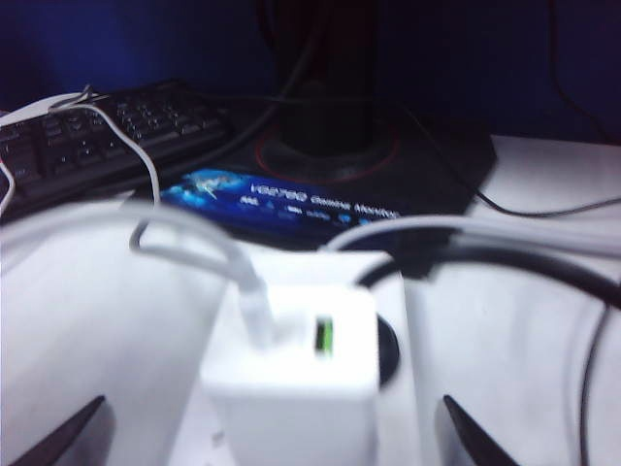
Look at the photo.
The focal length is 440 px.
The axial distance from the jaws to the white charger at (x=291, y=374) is 1 cm.
